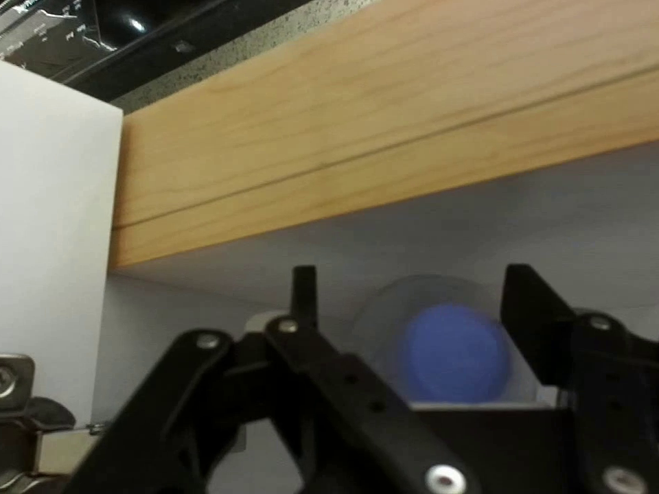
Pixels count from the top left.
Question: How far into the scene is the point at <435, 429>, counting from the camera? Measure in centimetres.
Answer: It's about 8.6 cm away.

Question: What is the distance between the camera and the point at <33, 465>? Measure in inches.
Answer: 6.4 in or so.

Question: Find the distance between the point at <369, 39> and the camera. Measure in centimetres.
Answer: Maybe 15.5 cm.

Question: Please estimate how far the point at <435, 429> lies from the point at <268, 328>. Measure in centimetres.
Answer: Roughly 5.1 cm in a straight line.

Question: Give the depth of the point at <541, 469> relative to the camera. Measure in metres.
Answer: Around 0.082 m.

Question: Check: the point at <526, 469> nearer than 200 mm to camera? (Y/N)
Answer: Y

